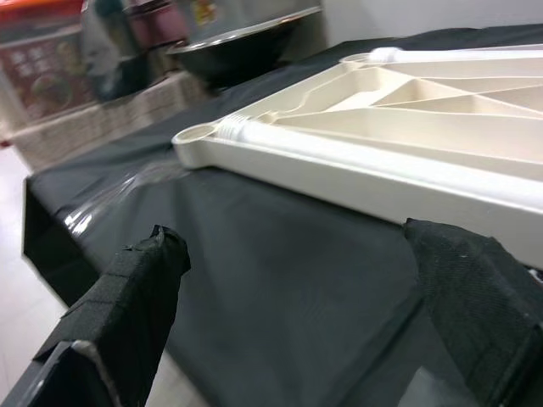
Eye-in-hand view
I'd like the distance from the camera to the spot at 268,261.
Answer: 24.3 cm
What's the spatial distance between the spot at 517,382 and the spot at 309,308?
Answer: 14.5 cm
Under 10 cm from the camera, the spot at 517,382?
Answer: Yes
